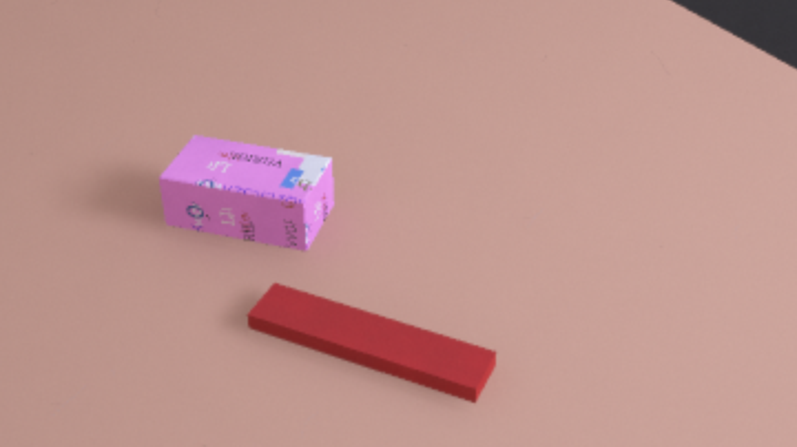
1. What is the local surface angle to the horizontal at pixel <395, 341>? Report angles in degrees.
0
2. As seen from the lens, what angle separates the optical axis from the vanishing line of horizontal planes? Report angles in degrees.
38
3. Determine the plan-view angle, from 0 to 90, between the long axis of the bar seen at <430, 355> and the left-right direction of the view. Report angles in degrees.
25
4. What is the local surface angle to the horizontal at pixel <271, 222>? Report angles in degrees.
90
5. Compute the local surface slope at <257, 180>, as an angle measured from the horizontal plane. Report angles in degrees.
0
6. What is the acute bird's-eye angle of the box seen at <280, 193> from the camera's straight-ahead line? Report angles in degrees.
73
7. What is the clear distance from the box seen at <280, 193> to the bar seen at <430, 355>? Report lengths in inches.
1.3
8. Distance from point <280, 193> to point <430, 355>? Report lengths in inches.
4.4
